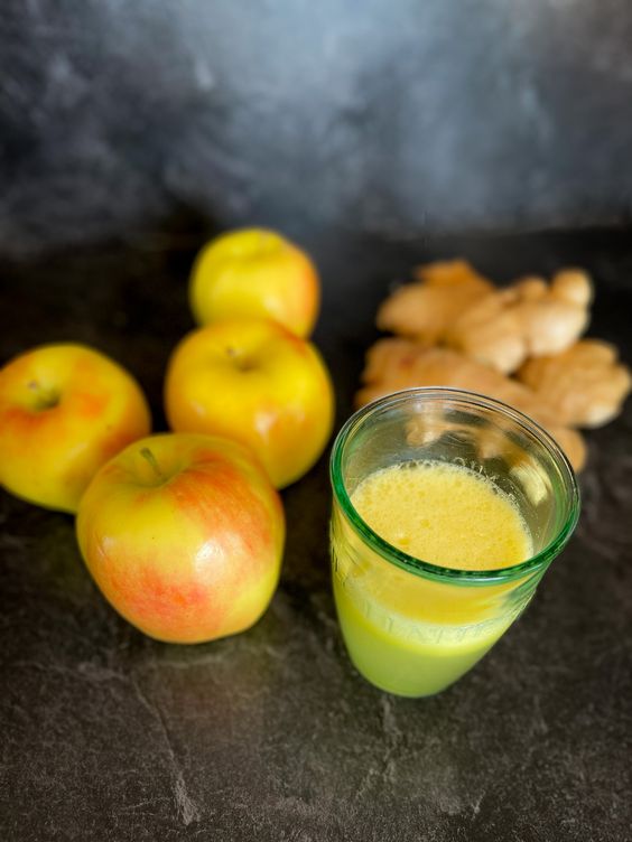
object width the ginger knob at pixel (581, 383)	4 centimetres
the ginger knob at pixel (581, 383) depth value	53 centimetres
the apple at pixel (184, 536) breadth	8 centimetres
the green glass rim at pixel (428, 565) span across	8 centimetres
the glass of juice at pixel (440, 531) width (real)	8 centimetres
